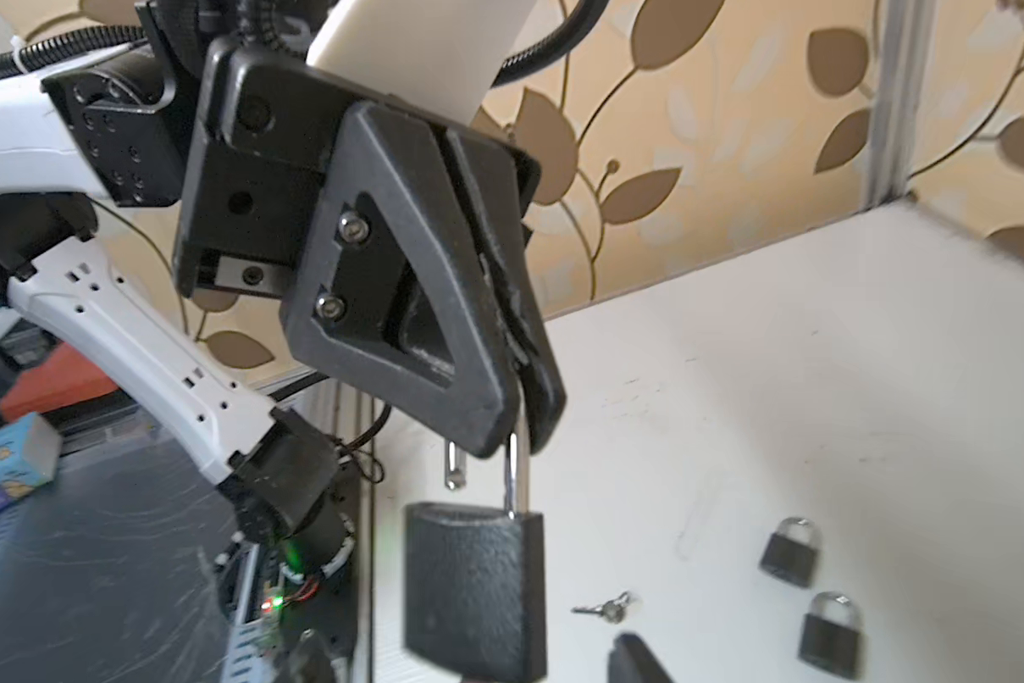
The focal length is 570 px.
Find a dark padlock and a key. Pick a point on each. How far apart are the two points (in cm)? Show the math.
Dark padlock: at (833, 643), depth ≈ 36.8 cm
Key: at (613, 608), depth ≈ 43.3 cm
Offset across the image ≈ 12.6 cm
Depth offset = 43.3 − 36.8 = 6.5 cm
Straight-line distance = √(offset across the image² + depth offset²) = √(12.6² + 6.5²) = 14.2 cm
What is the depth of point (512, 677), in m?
0.099
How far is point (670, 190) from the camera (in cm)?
75.0
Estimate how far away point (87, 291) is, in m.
0.408
